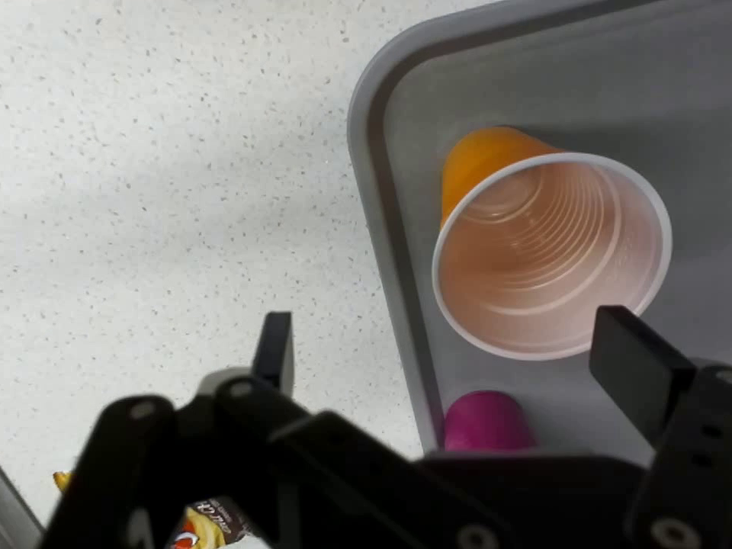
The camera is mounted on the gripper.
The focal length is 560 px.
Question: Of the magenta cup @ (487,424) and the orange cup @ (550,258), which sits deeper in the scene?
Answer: the magenta cup

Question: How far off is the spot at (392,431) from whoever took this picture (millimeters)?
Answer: 433 mm

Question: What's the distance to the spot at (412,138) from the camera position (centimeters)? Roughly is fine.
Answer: 32 cm

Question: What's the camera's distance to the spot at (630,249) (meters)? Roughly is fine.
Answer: 0.25 m

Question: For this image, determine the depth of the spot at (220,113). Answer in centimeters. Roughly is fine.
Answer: 32 cm

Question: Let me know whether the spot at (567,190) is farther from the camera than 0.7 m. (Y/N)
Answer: N

